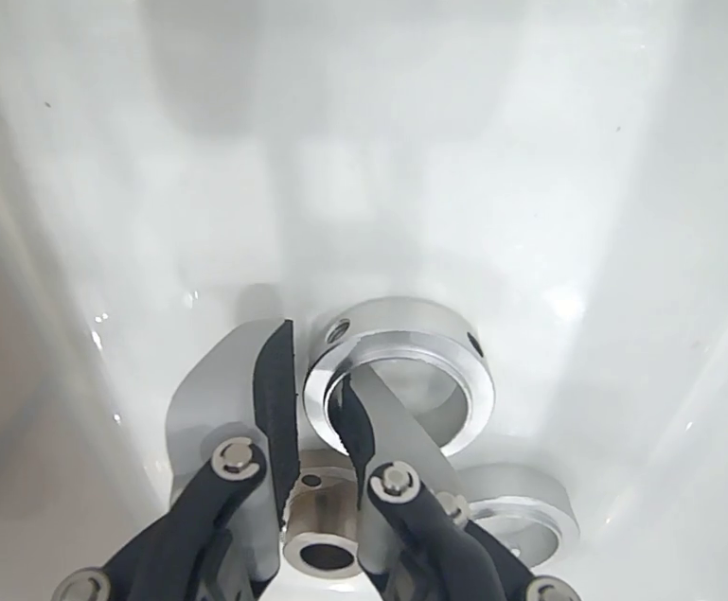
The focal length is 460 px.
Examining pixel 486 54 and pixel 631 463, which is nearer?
pixel 486 54

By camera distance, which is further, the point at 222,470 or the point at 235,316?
the point at 235,316

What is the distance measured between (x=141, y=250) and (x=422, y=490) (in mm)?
87

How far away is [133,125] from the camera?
0.316 ft

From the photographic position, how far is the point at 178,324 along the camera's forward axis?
4.76 inches

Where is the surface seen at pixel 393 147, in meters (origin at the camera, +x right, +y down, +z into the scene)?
(0.006, -0.031, 0.099)

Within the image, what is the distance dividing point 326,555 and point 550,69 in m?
0.144

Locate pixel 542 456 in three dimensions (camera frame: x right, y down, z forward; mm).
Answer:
(57, 49, 144)

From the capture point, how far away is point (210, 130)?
0.097 metres

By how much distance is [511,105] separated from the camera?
9.6 cm

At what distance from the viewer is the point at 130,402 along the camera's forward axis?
0.444ft

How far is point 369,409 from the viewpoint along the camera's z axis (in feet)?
0.350

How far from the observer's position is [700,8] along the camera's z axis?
87 mm

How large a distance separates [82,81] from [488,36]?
0.262ft

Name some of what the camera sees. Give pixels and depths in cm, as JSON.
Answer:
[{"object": "short metal bushing", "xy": [317, 544], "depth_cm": 13.9}]

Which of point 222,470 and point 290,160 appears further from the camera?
point 290,160

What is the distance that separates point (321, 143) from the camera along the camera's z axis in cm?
9.9

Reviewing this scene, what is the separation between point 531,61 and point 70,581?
122 mm
